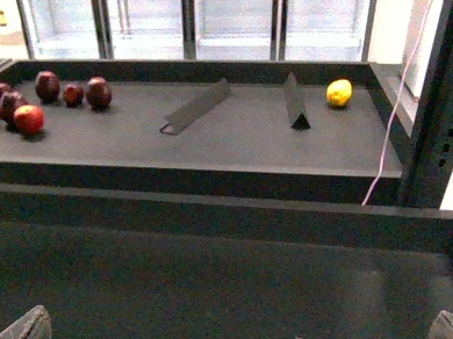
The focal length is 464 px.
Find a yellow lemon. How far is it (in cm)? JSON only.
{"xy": [337, 92], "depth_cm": 130.2}
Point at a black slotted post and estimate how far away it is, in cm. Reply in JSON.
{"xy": [451, 65], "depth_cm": 65.1}
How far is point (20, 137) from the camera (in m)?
1.19
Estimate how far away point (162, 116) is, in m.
1.29
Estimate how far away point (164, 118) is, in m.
1.27
